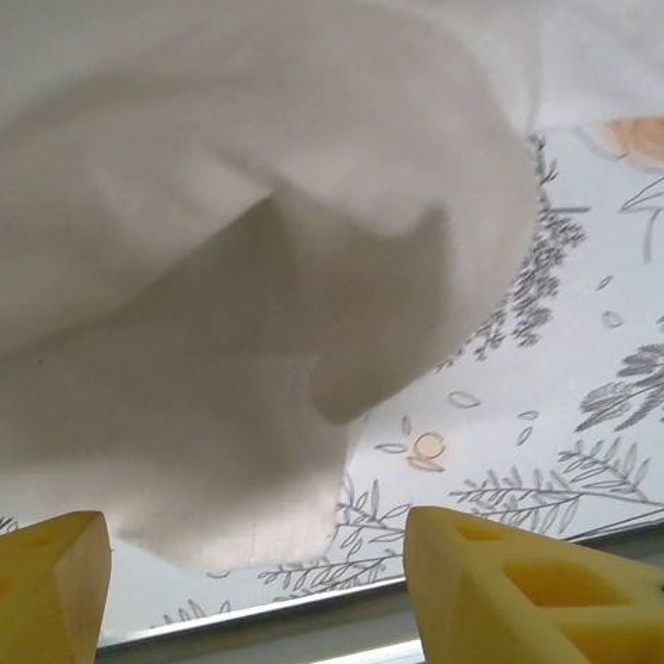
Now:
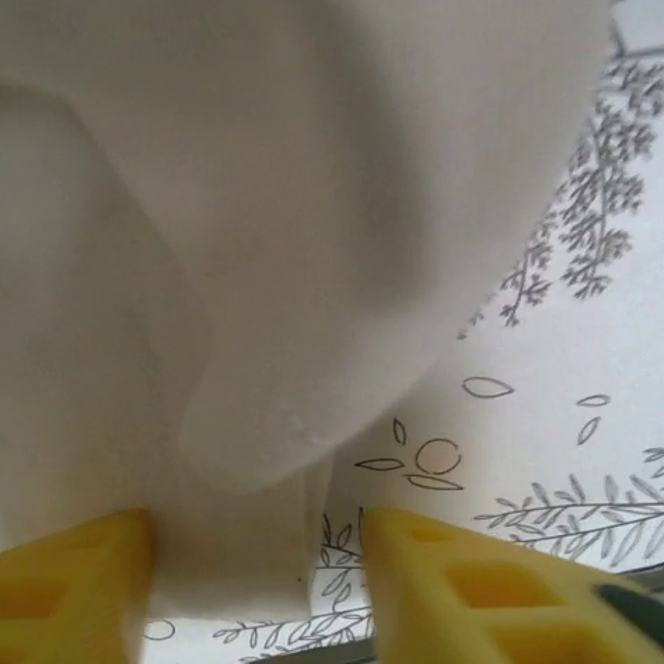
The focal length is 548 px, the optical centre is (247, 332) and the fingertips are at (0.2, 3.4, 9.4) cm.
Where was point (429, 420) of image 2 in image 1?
[426, 419]
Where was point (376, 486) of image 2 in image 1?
[387, 464]
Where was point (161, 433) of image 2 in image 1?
[258, 395]
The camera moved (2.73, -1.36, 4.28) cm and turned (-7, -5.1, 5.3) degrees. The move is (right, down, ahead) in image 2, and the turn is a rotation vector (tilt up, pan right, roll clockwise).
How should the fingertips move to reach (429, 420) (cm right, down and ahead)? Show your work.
Same point in image 1: (426, 419)
Lens distortion: small
With the camera's turn undone = (426, 419) rotated by (7, 5.1, -5.3) degrees = (484, 334)
Disparity in y = 334 − 420 = -86 px
Pixels from centre = 334 − 332 = 2 px
Depth = (focal length × move down − pixels from centre × move ahead) / disparity = (548 × (-1.36) − 2 × 4.28) / (-86) = (-745.28 − 8.56) / (-86) = -753.84 / (-86) = 8.8 cm
Right of the camera = (x − centre x) × depth / focal length = (429 − 247) × 8.8 / 548 = 2.9 cm
Down from the camera = (y − centre y) × depth / focal length = (420 − 332) × 8.8 / 548 = 1.4 cm
From the fingertips = (right, down, depth) − fingertips = (2.9, 1.4, 8.8) − (0.2, 3.4, 9.4) = (2.7, -2.0, -0.6) cm
Would the fingertips close on that exact spot? no
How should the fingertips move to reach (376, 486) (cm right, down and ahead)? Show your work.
Same point in image 1: (387, 464)
Lens distortion: small
With the camera's turn undone = (387, 464) rotated by (7, 5.1, -5.3) degrees = (446, 382)
Disparity in y = 382 − 486 = -104 px
Pixels from centre = 382 − 332 = 50 px
Depth = (focal length × move down − pixels from centre × move ahead) / disparity = (548 × (-1.36) − 50 × 4.28) / (-104) = (-745.28 − 214) / (-104) = -959.28 / (-104) = 9.2 cm
Right of the camera = (x − centre x) × depth / focal length = (376 − 247) × 9.2 / 548 = 2.2 cm
Down from the camera = (y − centre y) × depth / focal length = (486 − 332) × 9.2 / 548 = 2.6 cm
From the fingertips = (right, down, depth) − fingertips = (2.2, 2.6, 9.2) − (0.2, 3.4, 9.4) = (2.0, -0.8, -0.2) cm
Would the fingertips close on that exact spot? maybe
